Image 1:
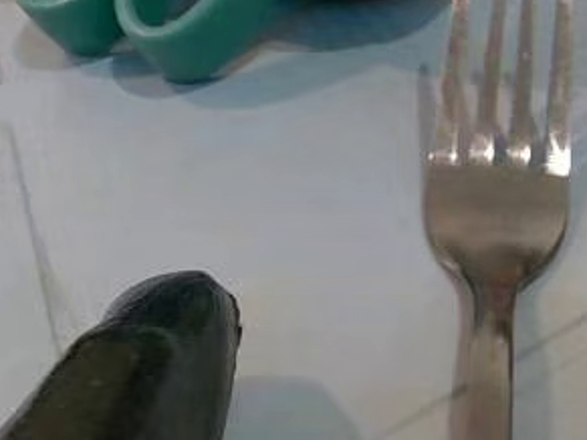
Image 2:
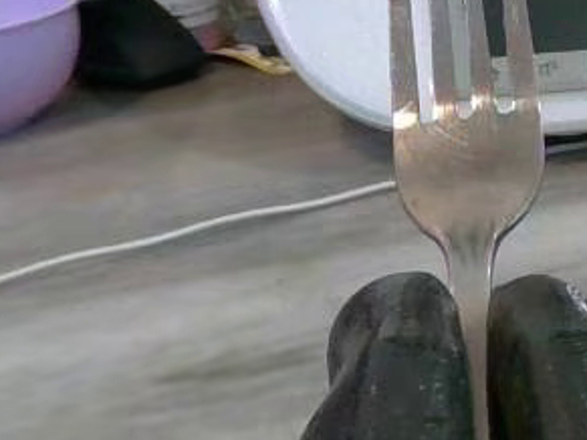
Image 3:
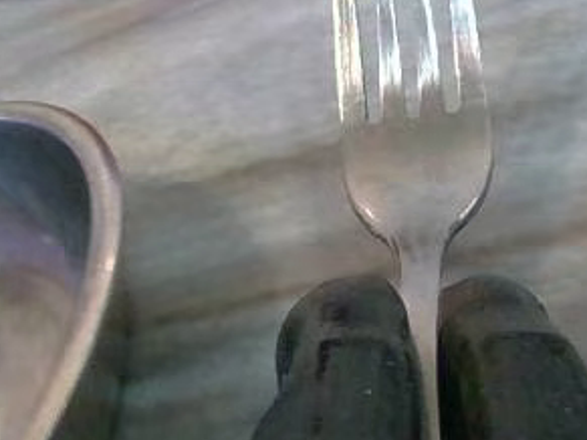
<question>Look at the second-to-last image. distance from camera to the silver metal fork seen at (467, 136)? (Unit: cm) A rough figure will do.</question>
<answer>12 centimeters</answer>
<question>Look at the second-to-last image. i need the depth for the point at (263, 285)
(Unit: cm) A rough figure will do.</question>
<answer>29 centimeters</answer>
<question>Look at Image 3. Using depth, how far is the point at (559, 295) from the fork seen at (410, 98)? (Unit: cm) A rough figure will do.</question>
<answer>6 centimeters</answer>
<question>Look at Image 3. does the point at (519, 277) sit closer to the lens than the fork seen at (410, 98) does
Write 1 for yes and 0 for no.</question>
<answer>1</answer>
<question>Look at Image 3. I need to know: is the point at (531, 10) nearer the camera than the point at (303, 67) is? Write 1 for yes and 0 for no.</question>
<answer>1</answer>
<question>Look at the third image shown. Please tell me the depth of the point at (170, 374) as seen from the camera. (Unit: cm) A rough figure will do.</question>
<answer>14 centimeters</answer>
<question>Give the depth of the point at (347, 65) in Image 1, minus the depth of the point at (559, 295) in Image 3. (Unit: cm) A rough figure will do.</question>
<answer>6 centimeters</answer>
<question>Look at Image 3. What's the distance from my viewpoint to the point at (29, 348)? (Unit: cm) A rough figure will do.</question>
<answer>16 centimeters</answer>
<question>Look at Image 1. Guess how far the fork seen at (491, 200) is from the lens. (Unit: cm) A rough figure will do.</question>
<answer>13 centimeters</answer>
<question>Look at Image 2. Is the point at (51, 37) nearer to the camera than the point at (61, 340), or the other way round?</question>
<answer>the point at (61, 340)</answer>
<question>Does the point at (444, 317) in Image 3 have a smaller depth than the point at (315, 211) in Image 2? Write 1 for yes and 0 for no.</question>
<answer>1</answer>
